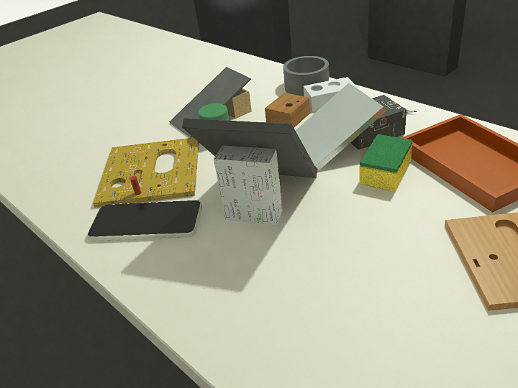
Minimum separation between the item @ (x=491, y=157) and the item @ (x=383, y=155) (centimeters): 0.7
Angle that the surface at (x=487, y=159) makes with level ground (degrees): 0
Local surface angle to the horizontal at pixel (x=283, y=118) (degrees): 90
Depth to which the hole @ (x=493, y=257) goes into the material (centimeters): 0.8
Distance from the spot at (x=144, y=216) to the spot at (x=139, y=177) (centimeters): 11.6
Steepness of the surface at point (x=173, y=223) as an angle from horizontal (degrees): 0
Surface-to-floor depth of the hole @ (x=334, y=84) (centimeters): 0.6
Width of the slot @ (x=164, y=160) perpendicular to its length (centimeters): 3.6
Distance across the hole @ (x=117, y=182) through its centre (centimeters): 2.6
